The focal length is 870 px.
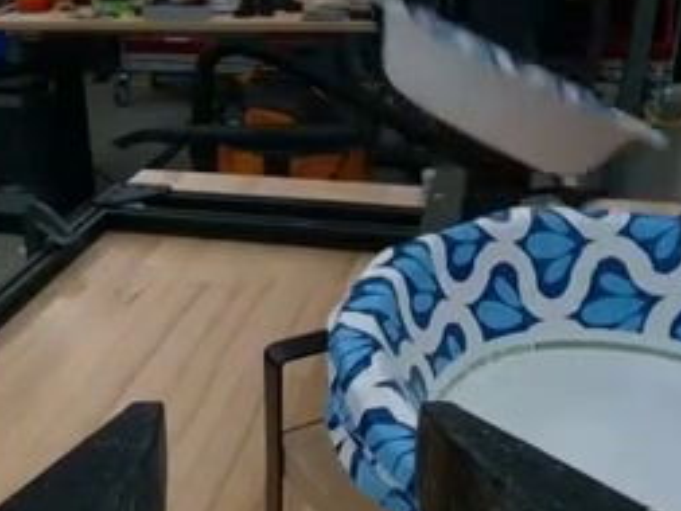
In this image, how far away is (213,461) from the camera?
51.0 centimetres

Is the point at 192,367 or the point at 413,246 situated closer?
the point at 413,246

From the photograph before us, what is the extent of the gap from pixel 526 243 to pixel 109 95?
13.920 feet

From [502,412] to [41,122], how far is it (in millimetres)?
3021

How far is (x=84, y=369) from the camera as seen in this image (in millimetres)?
599

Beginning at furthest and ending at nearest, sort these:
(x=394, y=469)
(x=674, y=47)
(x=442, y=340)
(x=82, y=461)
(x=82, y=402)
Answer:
1. (x=674, y=47)
2. (x=82, y=402)
3. (x=442, y=340)
4. (x=394, y=469)
5. (x=82, y=461)

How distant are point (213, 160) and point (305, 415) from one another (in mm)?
2446

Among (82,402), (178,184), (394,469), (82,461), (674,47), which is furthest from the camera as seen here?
(674,47)

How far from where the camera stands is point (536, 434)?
0.256 metres

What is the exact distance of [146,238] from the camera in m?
0.823

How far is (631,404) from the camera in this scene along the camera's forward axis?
0.271m

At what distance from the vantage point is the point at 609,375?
28.0 centimetres

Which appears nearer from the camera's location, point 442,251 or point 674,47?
point 442,251

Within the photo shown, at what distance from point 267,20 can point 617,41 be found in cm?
150.5

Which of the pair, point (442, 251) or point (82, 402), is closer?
point (442, 251)

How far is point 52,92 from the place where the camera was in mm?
3078

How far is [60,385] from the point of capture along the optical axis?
57.9 cm

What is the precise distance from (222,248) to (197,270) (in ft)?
0.171

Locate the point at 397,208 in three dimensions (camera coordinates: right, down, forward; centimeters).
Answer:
(5.0, -4.4, 84.6)

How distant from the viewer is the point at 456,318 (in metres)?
0.279

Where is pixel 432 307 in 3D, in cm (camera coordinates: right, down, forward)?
(2.7, 1.6, 27.1)

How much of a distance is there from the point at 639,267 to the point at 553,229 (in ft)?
0.098

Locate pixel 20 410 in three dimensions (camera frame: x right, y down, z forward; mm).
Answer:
(-212, 102, 550)
